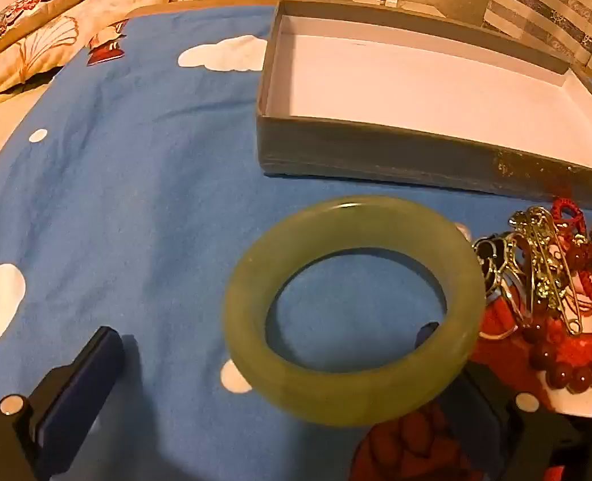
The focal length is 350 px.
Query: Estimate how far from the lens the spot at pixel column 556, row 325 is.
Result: 4.7 inches
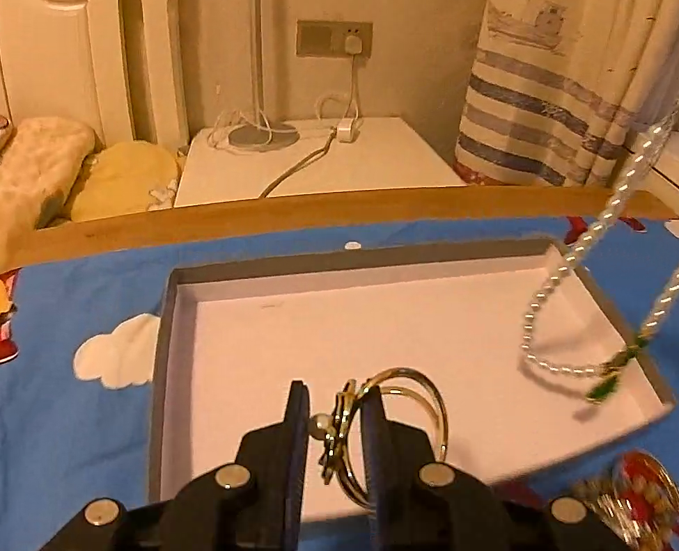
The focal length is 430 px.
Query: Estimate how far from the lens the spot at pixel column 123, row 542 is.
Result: 2.4 inches
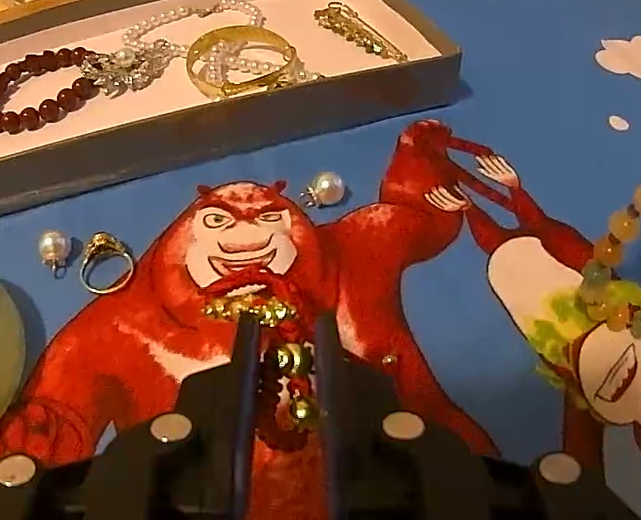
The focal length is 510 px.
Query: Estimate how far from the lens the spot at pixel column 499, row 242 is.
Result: 7.8 inches
